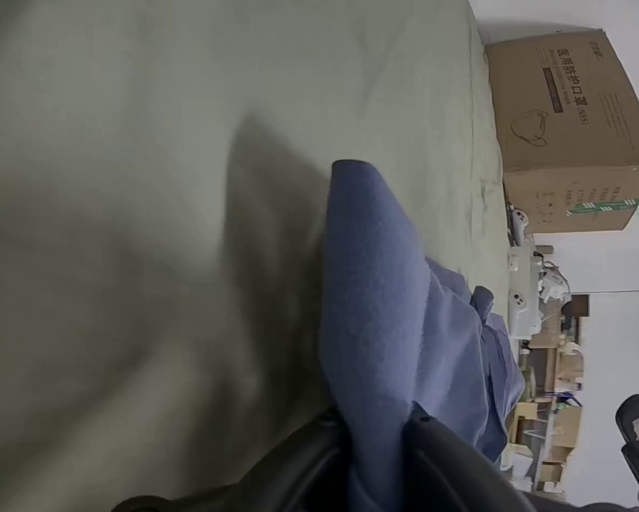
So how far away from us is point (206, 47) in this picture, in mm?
77
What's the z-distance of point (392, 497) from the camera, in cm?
6.7
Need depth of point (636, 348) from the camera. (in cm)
170.8
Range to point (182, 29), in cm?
6.9
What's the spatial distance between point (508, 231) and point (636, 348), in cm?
269.8
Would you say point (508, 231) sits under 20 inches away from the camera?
no
